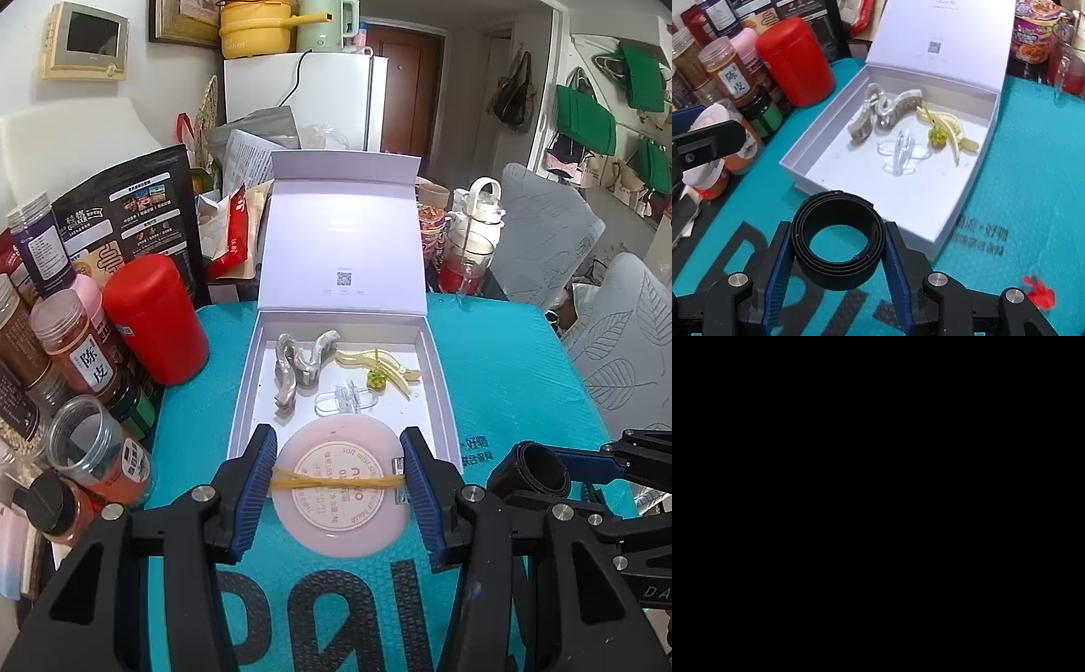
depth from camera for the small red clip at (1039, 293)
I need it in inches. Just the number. 8.3
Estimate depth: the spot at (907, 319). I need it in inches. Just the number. 2.6
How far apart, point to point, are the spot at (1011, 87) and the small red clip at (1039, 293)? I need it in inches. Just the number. 12.3
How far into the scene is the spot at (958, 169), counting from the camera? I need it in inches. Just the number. 13.2
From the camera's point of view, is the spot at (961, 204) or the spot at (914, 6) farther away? spot at (914, 6)
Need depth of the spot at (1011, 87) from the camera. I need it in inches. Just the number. 15.1
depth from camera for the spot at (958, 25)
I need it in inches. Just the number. 13.6
